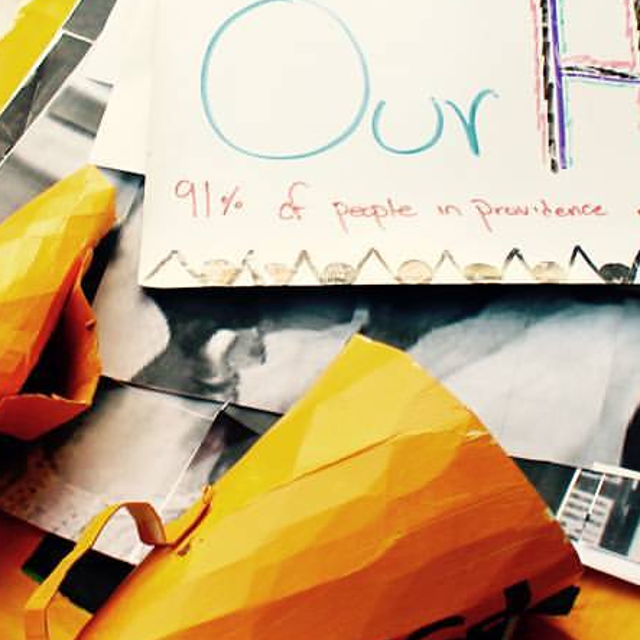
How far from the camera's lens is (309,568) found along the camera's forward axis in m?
0.64

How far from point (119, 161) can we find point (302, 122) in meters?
0.11

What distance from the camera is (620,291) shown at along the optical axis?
82 cm

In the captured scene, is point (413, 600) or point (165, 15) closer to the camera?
point (413, 600)

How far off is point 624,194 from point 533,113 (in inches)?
2.8

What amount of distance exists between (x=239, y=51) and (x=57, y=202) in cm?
16

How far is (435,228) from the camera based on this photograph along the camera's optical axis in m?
0.82

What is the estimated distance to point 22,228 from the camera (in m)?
0.77

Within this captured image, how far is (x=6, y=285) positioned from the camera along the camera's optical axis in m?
0.74

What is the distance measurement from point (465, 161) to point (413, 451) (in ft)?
0.80

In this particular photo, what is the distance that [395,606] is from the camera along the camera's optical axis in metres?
0.65

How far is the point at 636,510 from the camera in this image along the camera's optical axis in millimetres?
763

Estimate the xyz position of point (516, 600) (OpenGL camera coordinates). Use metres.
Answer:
(0.09, -0.13, -0.69)

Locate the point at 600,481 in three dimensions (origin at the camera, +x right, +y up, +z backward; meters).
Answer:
(0.14, -0.08, -0.77)

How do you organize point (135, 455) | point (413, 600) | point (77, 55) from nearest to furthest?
1. point (413, 600)
2. point (135, 455)
3. point (77, 55)

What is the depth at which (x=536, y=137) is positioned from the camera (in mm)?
850

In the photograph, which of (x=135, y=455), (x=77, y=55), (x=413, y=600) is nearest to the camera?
(x=413, y=600)

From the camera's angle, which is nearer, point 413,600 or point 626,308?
point 413,600

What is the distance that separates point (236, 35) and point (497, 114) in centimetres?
16

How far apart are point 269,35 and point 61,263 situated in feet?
0.68

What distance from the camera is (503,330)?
81 cm

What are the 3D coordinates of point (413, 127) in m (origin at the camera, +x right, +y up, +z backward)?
(0.05, 0.11, -0.85)

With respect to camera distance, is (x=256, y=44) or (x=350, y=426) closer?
(x=350, y=426)
